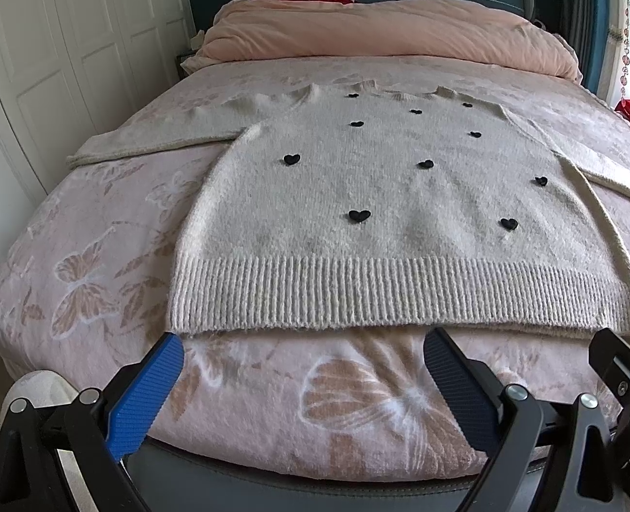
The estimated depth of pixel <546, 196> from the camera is 10.8 inches.
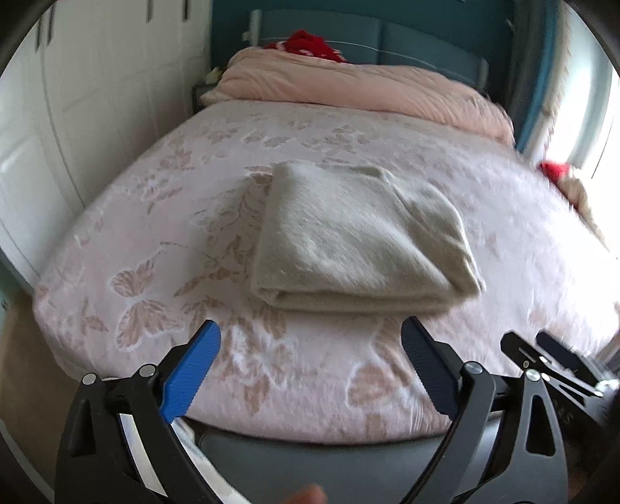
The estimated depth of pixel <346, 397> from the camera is 7.4 inches.
